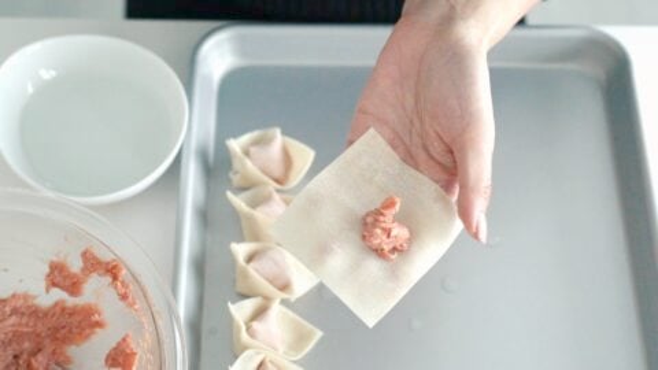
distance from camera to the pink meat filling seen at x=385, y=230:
0.866 m
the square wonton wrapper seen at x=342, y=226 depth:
0.891 m
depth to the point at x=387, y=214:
0.870 m
